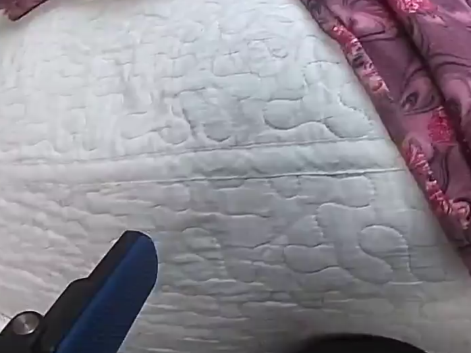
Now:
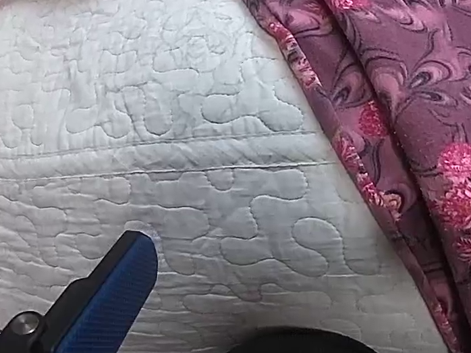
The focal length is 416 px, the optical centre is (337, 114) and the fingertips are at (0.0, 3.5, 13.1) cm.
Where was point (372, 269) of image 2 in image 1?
[437, 276]
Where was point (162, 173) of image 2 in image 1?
[224, 180]
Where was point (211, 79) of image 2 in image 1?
[274, 84]
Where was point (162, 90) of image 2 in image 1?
[223, 95]
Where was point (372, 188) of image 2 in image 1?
[440, 196]
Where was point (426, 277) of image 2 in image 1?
out of view
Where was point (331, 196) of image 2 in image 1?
[399, 203]
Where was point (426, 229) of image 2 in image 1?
out of view
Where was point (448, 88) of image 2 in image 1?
out of view
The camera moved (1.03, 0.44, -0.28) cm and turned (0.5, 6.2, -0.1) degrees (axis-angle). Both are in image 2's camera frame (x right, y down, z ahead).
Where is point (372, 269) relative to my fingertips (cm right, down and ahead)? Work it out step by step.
Same point in image 1: (437, 276)
Lens distortion: too large to triangulate
Depth by eye ≈ 17.8 cm
Right of the camera ≈ 1.6 cm
Down from the camera ≈ 7.0 cm
Offset = (right, down, depth) - fingertips = (1.6, 7.0, 17.8) - (0.0, 3.5, 13.1) = (1.6, 3.5, 4.7) cm
Between the fingers? no
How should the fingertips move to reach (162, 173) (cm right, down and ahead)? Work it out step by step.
Same point in image 1: (224, 180)
Lens distortion: too large to triangulate
Depth by eye ≈ 18.4 cm
Right of the camera ≈ -8.3 cm
Down from the camera ≈ 2.8 cm
Offset = (right, down, depth) - fingertips = (-8.3, 2.8, 18.4) - (0.0, 3.5, 13.1) = (-8.3, -0.7, 5.3) cm
Between the fingers? no
